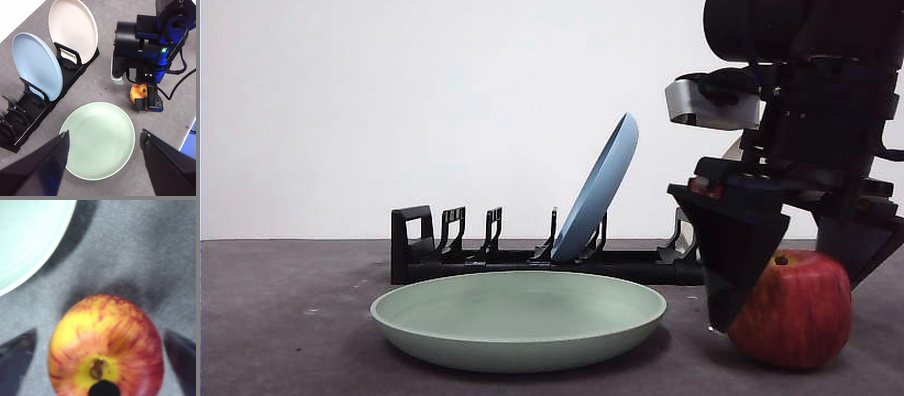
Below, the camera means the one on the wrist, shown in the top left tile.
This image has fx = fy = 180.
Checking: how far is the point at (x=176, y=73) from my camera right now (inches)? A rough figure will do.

16 inches

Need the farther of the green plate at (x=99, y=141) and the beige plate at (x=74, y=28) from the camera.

The beige plate

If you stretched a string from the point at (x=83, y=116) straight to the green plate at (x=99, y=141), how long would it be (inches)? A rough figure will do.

3 inches

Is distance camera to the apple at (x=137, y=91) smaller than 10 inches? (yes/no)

No

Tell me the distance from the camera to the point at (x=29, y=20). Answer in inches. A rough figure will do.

32 inches

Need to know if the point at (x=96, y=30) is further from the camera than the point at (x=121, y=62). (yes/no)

Yes

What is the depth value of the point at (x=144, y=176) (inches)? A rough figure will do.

17 inches

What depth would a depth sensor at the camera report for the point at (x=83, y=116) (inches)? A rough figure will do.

21 inches

